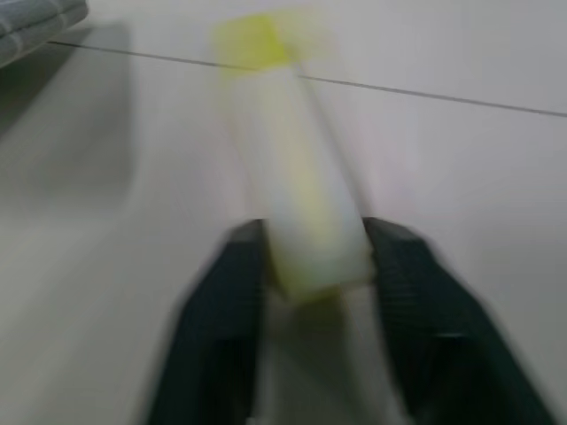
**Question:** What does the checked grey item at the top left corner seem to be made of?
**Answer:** It seems to be made of woven fabric.

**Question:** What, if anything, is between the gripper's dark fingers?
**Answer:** The near end of a blurry, pale yellow and whitish oblong object is between the fingers.

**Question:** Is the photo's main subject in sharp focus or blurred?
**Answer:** Blurred

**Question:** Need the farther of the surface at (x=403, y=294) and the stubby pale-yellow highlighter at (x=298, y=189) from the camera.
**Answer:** The stubby pale-yellow highlighter at (x=298, y=189)

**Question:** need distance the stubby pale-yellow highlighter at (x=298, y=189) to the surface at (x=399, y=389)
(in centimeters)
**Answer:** 5.1 centimetres

